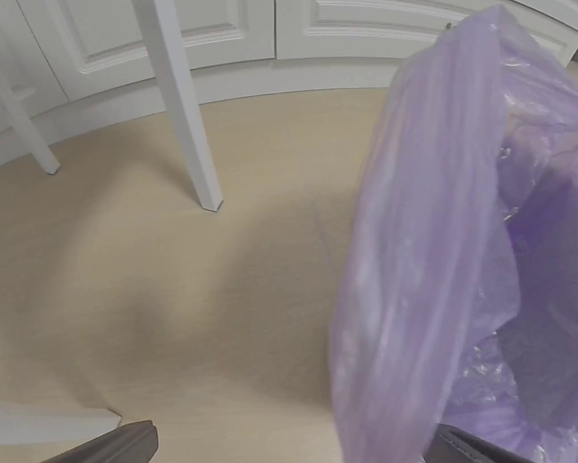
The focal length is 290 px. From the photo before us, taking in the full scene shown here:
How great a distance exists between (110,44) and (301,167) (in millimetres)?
395

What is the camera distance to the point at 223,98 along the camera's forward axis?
0.59 metres

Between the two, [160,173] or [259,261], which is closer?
[259,261]

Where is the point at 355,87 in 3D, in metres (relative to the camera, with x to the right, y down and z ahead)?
(0.148, -0.326, 0.631)

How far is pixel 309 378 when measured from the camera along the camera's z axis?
31.0cm

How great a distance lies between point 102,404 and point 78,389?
4.3 centimetres

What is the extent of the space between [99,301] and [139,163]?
26.0 centimetres

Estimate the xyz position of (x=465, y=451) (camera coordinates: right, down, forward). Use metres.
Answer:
(0.050, 0.059, 0.059)

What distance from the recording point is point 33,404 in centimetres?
27.0

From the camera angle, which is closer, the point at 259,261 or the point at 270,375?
the point at 270,375

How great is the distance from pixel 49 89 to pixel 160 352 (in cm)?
52.3

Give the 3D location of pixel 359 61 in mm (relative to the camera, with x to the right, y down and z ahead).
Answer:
(144, -357, 570)

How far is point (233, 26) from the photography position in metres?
0.46

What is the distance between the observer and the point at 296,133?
53.9 cm

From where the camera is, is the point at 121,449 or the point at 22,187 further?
the point at 22,187

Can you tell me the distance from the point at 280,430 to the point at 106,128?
25.53 inches

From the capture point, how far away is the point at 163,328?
1.109ft

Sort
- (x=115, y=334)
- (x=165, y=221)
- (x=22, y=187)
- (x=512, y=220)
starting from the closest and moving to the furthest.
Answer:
(x=512, y=220)
(x=115, y=334)
(x=165, y=221)
(x=22, y=187)

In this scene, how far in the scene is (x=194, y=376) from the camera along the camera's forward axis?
0.31 meters

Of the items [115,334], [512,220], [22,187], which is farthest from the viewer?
[22,187]

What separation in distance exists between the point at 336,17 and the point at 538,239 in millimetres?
498

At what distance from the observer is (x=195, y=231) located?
41.8cm

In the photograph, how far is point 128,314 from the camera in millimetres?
346
